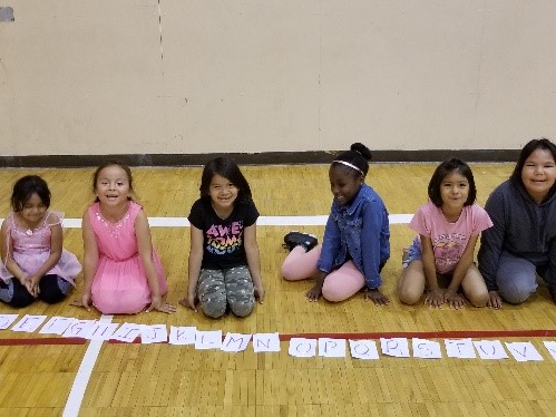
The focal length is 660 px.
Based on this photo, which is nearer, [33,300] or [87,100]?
[33,300]

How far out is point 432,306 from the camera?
3.25m

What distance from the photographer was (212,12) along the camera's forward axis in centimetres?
559

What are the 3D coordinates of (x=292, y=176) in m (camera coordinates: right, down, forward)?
(0.12, -0.27, 5.60)

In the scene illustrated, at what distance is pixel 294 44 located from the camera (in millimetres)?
5675

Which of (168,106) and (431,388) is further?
(168,106)

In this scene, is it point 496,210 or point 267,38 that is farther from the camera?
point 267,38

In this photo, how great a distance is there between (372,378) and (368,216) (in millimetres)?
812

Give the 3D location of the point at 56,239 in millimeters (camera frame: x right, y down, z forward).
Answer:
(-1093, 151, 3245)

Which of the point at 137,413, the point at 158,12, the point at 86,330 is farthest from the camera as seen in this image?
the point at 158,12

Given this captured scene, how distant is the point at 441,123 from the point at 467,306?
9.88 feet

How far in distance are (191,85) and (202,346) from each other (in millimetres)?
3347

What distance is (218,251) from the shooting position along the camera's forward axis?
326 cm

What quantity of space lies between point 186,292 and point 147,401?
0.95 metres

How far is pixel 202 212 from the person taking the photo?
317 cm

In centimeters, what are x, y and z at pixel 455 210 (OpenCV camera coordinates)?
(85, 1, 315)

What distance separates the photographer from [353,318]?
3.15 m

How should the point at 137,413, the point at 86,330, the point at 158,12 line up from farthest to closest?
the point at 158,12 → the point at 86,330 → the point at 137,413

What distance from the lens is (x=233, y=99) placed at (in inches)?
229

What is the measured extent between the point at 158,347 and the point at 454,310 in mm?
1421

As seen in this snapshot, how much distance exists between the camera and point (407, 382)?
2.64 meters

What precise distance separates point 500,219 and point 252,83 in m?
3.13

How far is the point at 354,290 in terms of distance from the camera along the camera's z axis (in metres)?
3.31
